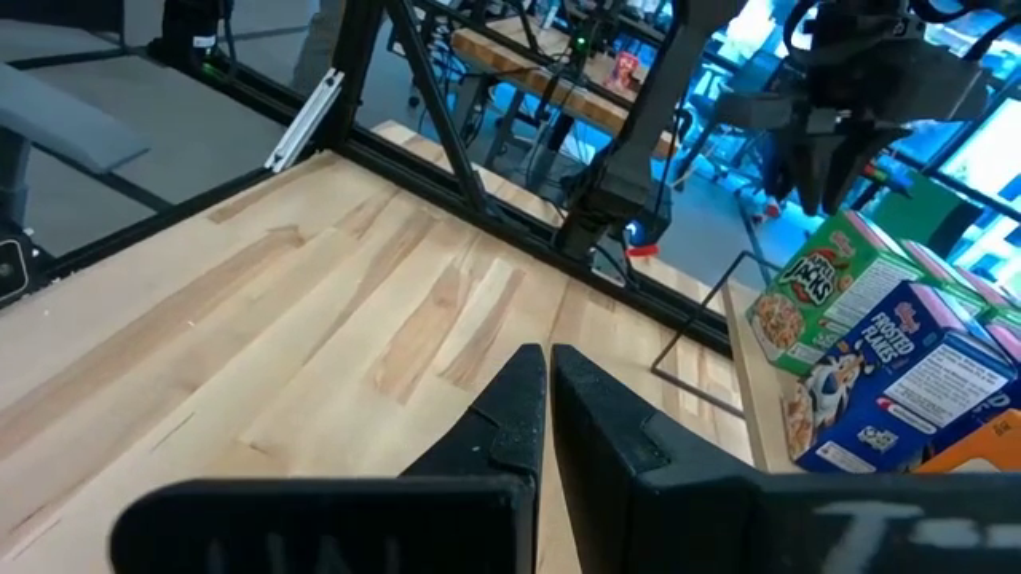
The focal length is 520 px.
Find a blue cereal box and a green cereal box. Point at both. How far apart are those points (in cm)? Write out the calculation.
Blue cereal box: at (916, 365), depth ≈ 28.3 cm
Green cereal box: at (849, 265), depth ≈ 38.8 cm
Difference in the image plane ≈ 6.8 cm
Depth difference = 38.8 − 28.3 = 10.5 cm
Straight-line distance = √(difference in the image plane² + depth difference²) = √(6.8² + 10.5²) = 12.5 cm
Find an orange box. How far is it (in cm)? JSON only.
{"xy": [986, 452], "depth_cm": 22.8}
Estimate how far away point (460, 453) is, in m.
0.06
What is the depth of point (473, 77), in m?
1.86
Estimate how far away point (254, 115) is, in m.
0.75
